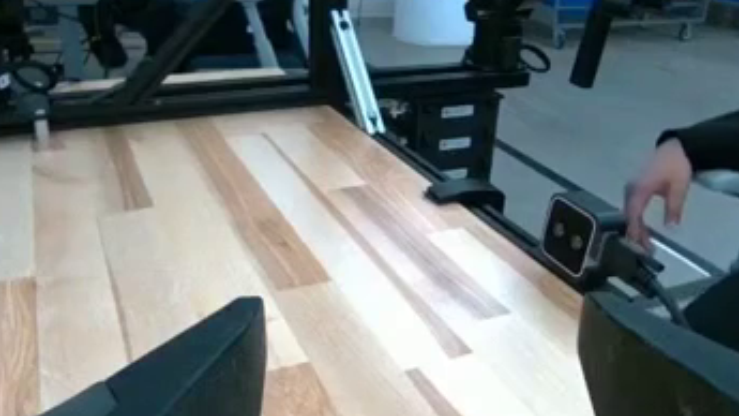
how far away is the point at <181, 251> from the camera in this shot 19.1 in
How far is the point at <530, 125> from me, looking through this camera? 129.4 in
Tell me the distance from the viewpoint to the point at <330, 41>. 30.9 in
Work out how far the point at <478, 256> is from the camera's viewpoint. 19.7 in
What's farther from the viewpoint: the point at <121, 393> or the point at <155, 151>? The point at <155, 151>
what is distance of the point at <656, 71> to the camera 168.8 in
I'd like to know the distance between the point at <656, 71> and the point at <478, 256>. 167.0 in
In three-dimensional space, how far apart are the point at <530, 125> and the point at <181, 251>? 116.9 in
